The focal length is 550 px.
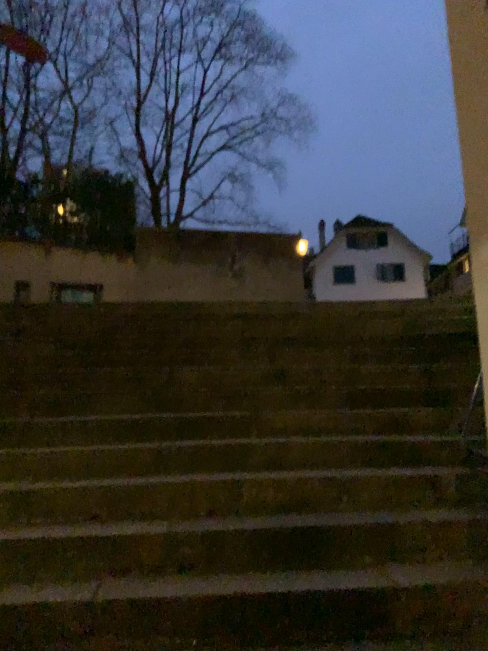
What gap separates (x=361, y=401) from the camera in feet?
12.7

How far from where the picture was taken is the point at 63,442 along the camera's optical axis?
10.9 ft

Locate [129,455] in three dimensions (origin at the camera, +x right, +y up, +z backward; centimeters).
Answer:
(-67, -81, -322)

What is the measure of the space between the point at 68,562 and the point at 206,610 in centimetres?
67

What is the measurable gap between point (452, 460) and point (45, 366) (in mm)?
3084

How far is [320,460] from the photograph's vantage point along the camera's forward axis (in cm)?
321

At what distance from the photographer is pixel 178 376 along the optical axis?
14.1 ft

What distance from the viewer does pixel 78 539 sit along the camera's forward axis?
2.55 meters

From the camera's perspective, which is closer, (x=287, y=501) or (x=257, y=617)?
(x=257, y=617)

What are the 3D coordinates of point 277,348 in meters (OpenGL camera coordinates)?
(0.31, -0.27, -4.91)

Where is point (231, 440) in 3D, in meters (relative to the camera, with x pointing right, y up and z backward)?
(-0.07, -0.76, -3.43)

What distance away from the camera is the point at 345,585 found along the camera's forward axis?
7.50 feet

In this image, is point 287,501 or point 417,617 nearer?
point 417,617

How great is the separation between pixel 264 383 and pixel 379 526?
67.5 inches

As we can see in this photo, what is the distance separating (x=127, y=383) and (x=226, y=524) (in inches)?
70.7

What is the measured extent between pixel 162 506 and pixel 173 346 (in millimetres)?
2272

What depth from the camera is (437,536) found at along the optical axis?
2.63 meters

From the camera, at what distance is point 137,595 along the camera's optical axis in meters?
2.21

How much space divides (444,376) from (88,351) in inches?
115

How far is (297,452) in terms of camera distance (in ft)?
10.8
